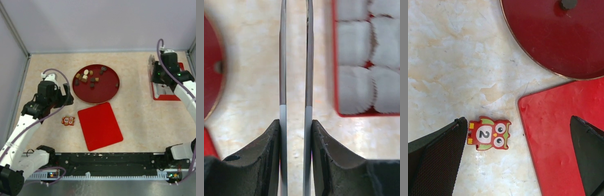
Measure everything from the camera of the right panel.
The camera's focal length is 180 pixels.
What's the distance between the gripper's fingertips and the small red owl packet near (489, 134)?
~15.4 centimetres
